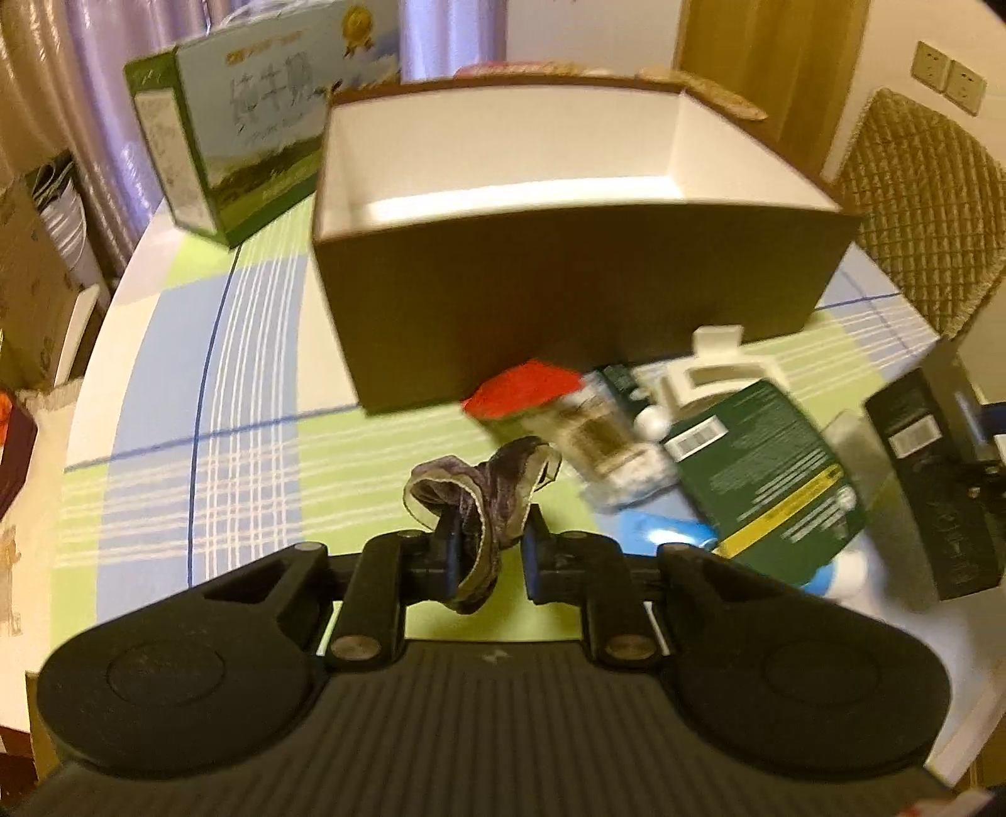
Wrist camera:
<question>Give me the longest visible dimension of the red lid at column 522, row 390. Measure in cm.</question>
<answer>5.6 centimetres.</answer>
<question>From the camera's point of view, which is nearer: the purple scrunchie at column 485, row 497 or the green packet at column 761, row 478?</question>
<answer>The purple scrunchie.</answer>
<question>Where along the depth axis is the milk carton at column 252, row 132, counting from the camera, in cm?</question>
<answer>31.9 centimetres.</answer>
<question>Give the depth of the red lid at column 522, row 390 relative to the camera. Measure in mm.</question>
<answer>225 millimetres.</answer>
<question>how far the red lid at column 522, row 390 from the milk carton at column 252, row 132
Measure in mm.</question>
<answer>333 millimetres.</answer>
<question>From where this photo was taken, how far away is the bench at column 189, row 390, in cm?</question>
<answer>27.5 centimetres.</answer>
